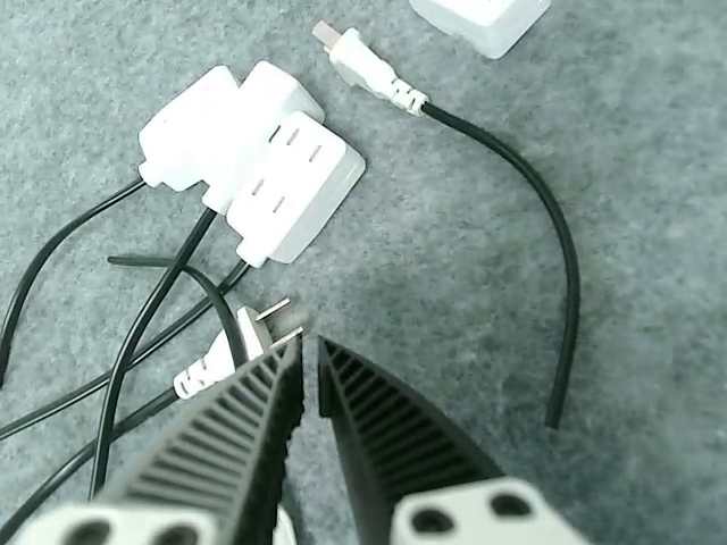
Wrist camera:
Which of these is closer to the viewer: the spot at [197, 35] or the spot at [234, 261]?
the spot at [234, 261]
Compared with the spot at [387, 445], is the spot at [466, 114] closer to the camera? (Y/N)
N
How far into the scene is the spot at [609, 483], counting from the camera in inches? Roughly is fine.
5 inches
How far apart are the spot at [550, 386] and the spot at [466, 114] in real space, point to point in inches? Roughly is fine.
3 inches
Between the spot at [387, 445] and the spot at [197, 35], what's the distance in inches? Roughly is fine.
7 inches
